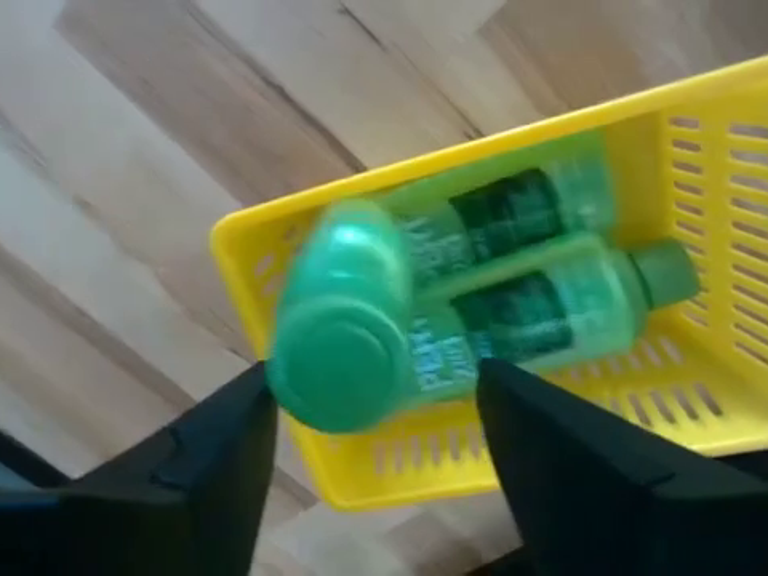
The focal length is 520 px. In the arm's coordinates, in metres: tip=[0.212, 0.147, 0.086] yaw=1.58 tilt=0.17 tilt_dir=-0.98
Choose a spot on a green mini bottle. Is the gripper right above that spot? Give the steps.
Green mini bottle: pixel (344, 344)
Spot straight below the gripper: (404, 223)
Offset right in the picture ~ -0.008 m
Offset up in the picture ~ 0.018 m, ignoring height (the point only appears below the landing spot because of the viewpoint)
Picture right, in the arm's axes = (cos(yaw), sin(yaw)) = (cos(1.58), sin(1.58)) = (-0.009, 1.000)
Picture up, in the arm's axes = (-sin(yaw), cos(yaw)) = (-1.000, -0.009)
Move = offset right * picture right + offset up * picture up = -0.008 * (-0.009, 1.000) + 0.018 * (-1.000, -0.009) = (-0.018, -0.008) m
New position = tip + move = (0.212, 0.147) + (-0.018, -0.008) = (0.194, 0.139) m
Length of the move = sqrt((-0.018)**2 + (-0.008)**2) = 0.01970 m
Lined up (within 0.02 m)? 0.01970 < 0.02, so yes
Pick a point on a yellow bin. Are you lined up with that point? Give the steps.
Yellow bin: pixel (712, 111)
Spot straight below the gripper: (404, 223)
Offset right in the picture ~ 0.082 m
Offset up in the picture ~ 0.046 m
Picture right, in the arm's axes = (cos(yaw), sin(yaw)) = (cos(1.58), sin(1.58)) = (-0.009, 1.000)
Picture up, in the arm's axes = (-sin(yaw), cos(yaw)) = (-1.000, -0.009)
Move = offset right * picture right + offset up * picture up = 0.082 * (-0.009, 1.000) + 0.046 * (-1.000, -0.009) = (-0.047, 0.082) m
New position = tip + move = (0.212, 0.147) + (-0.047, 0.082) = (0.165, 0.229) m
Length of the move = sqrt((-0.047)**2 + 0.082**2) = 0.095 m
Lined up (within 0.02 m)? 0.095 >= 0.02, so no
